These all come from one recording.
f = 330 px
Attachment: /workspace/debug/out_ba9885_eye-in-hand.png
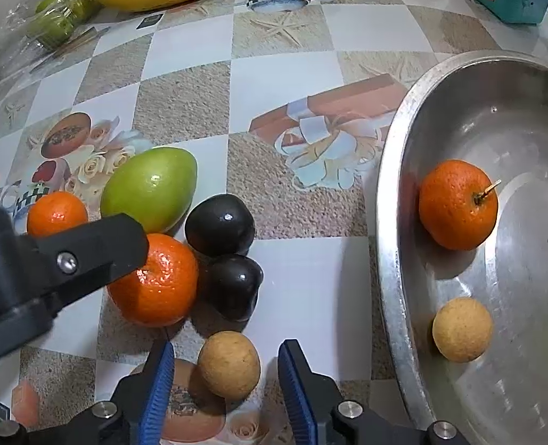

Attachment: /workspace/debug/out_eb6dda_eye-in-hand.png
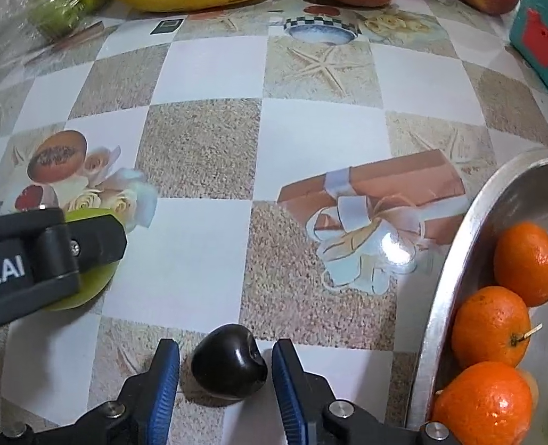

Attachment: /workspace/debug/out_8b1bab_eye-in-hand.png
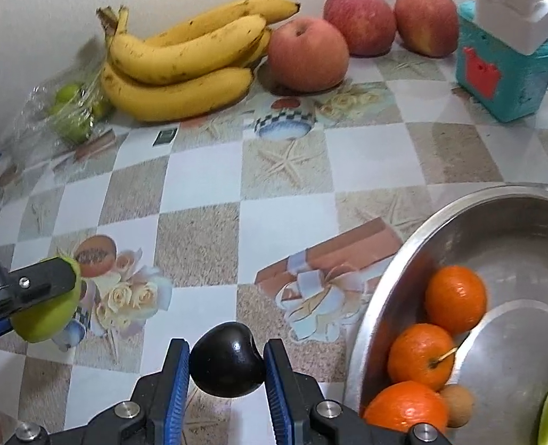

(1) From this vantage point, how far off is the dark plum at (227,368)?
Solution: About 10.6 centimetres
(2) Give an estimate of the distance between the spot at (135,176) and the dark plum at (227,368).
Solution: About 22.3 centimetres
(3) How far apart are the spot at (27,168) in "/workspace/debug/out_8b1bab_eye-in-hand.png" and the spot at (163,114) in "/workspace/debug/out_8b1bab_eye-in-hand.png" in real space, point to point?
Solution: About 24.3 centimetres
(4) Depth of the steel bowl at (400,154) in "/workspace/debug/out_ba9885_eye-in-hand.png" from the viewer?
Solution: About 11.9 centimetres
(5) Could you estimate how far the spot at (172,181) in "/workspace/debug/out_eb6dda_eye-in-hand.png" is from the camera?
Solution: About 15.8 centimetres
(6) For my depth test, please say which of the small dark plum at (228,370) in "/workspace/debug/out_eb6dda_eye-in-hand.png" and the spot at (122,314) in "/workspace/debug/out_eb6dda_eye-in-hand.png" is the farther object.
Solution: The spot at (122,314) in "/workspace/debug/out_eb6dda_eye-in-hand.png"
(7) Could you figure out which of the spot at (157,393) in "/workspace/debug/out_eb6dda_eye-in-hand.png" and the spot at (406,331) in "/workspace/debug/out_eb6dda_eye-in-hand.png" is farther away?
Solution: The spot at (406,331) in "/workspace/debug/out_eb6dda_eye-in-hand.png"
